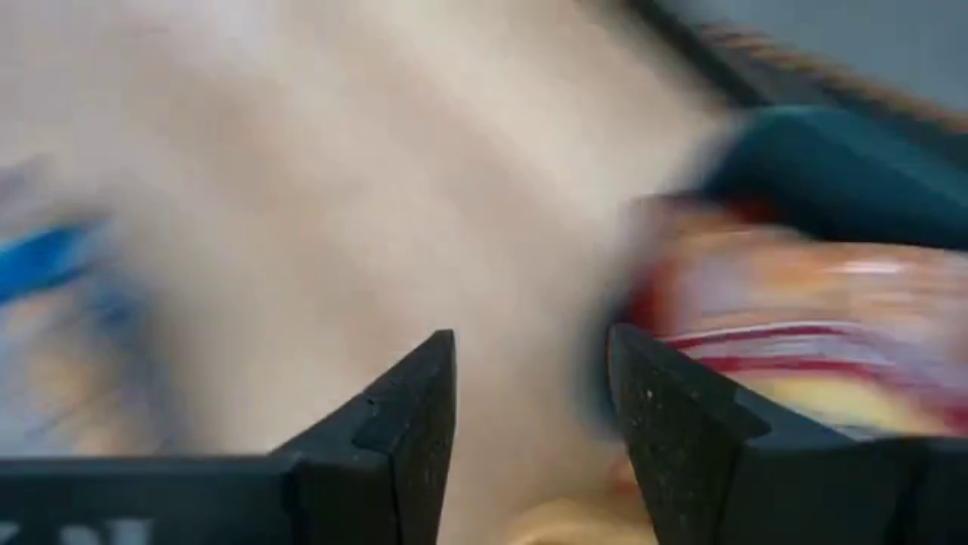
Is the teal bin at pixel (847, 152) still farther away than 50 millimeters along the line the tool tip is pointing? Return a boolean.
True
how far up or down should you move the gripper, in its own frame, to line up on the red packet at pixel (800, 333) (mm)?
23 millimeters down.
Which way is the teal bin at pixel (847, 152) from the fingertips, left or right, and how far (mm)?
124 millimeters right.
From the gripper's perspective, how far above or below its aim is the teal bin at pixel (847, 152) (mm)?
35 millimeters up.
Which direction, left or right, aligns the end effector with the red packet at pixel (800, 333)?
Right.
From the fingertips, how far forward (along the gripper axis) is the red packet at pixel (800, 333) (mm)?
55 millimeters.
